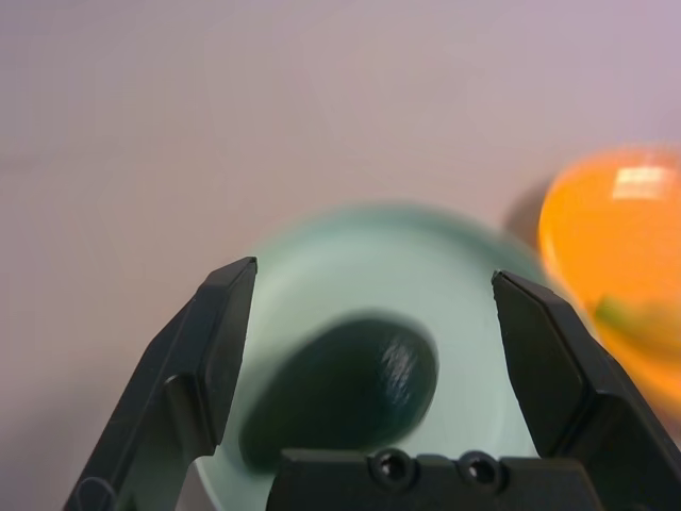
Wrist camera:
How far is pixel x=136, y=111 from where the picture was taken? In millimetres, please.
Estimated at 333 millimetres.

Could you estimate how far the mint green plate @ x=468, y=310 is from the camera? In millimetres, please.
229 millimetres from the camera.

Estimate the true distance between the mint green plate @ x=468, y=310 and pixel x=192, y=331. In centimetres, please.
That's roughly 17.5 centimetres.

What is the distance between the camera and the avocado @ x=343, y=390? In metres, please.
About 0.184 metres.

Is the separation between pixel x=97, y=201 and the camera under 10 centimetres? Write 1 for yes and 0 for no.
0

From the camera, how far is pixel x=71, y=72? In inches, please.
The camera is 14.4 inches from pixel x=71, y=72.

